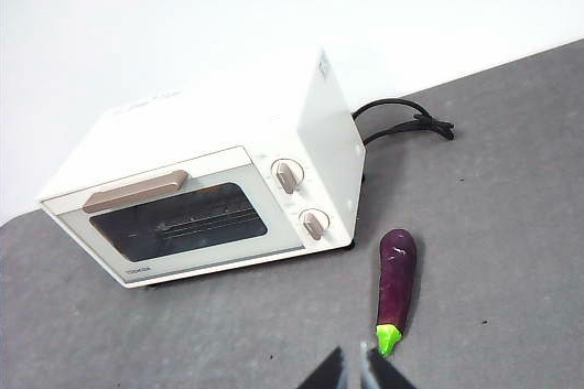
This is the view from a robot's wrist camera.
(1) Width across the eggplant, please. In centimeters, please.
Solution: 3.9 cm
